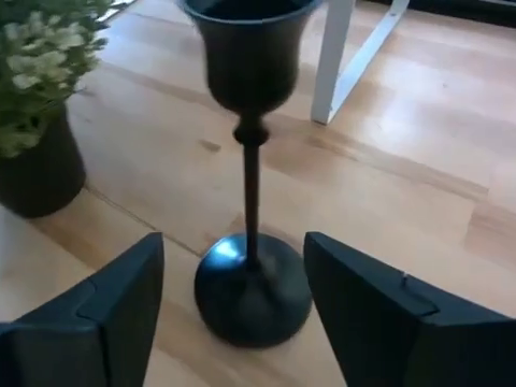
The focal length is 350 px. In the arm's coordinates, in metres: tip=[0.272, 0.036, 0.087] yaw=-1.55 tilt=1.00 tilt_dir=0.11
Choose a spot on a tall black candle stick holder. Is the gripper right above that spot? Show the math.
Tall black candle stick holder: pixel (252, 295)
Where the gripper would land: (257, 337)
Gap right in the image ≈ -0.002 m
Gap up in the image ≈ 0.021 m
Image right, in the arm's axes = (cos(yaw), sin(yaw)) = (cos(-1.55), sin(-1.55)) = (0.021, -1.000)
Image up, in the arm's axes = (-sin(yaw), cos(yaw)) = (1.000, 0.021)
Move = gap right × image right + gap up × image up = -0.002 × (0.021, -1.000) + 0.021 × (1.000, 0.021) = (0.021, 0.002) m
New position = tip + move = (0.272, 0.036) + (0.021, 0.002) = (0.293, 0.038) m
Length of the move = √(0.021² + 0.002²) = 0.021 m
Lined up (within 0.02 m)? 0.021 ≥ 0.02, so no
